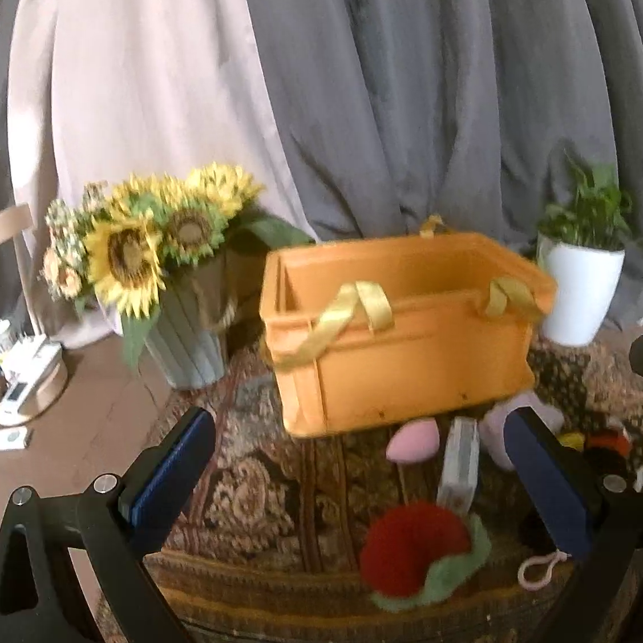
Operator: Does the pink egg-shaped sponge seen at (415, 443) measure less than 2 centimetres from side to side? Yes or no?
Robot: no
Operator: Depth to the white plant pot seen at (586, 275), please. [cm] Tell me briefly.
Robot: About 39.7 centimetres.
